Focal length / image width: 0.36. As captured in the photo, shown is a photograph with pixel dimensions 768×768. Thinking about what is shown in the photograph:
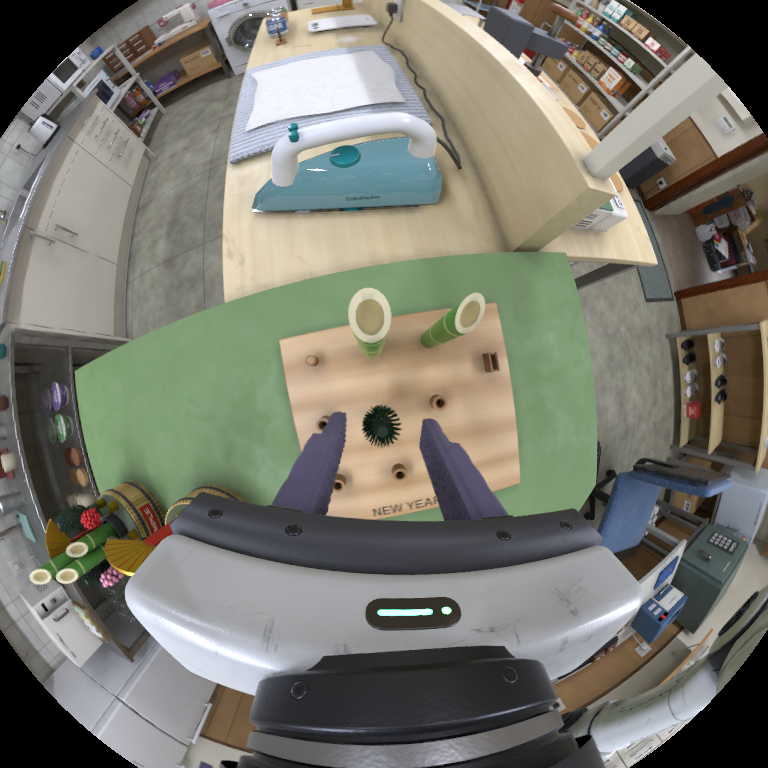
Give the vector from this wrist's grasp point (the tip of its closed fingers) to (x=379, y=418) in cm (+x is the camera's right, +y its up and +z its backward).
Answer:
(-0.4, 0.6, -2.7)

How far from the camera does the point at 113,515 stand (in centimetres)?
24.7

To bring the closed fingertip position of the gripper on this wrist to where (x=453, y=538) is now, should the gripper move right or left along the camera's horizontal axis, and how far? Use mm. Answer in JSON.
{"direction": "right", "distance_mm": 19}

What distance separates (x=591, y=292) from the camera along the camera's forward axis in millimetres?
1243

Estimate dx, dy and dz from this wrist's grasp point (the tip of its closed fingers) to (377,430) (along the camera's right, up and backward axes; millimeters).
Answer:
(-5, -2, -11)

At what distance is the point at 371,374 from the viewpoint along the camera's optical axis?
1.057 ft

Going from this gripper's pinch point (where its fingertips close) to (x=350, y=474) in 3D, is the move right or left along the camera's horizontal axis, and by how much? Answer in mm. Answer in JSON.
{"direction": "left", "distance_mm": 41}

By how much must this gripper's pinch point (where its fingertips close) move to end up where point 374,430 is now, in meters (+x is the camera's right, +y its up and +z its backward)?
(-0.008, -0.003, -0.019)

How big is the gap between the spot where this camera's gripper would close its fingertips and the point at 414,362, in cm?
13.8

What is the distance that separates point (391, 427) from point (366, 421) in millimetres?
29

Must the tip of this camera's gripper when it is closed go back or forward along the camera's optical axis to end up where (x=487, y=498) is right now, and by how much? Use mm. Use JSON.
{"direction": "back", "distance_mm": 104}

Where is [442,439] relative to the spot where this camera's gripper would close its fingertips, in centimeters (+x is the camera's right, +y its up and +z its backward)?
(3.6, 0.1, 4.2)

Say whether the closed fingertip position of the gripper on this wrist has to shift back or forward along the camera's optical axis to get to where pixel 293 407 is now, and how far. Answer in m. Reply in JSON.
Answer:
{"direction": "forward", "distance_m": 0.114}

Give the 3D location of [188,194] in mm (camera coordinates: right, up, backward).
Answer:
(-1231, 1193, -1122)

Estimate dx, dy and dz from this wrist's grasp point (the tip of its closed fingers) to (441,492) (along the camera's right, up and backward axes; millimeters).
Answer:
(30, -21, 72)

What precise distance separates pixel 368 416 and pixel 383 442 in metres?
0.036

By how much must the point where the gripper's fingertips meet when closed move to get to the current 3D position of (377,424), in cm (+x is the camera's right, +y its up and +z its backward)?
(-0.5, 0.2, -1.8)

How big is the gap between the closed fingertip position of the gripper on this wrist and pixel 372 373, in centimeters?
12.7

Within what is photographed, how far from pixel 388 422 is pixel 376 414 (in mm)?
31

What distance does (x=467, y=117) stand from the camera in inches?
11.57
